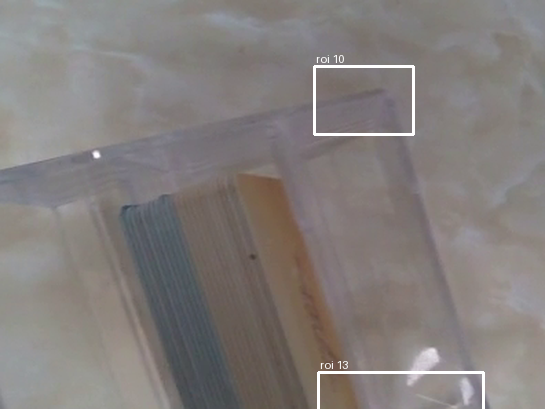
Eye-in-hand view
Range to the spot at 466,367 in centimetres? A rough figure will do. 18 centimeters
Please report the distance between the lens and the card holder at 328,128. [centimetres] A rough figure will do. 18 centimeters
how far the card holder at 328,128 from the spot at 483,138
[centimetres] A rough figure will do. 6 centimeters
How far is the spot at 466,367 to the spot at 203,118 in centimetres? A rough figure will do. 12 centimeters
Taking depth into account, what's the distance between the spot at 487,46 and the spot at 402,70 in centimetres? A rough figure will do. 4 centimeters
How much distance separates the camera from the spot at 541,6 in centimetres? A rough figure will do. 20 centimeters
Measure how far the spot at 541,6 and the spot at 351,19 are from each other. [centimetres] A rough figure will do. 8 centimeters
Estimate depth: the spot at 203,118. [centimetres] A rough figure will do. 17 centimeters
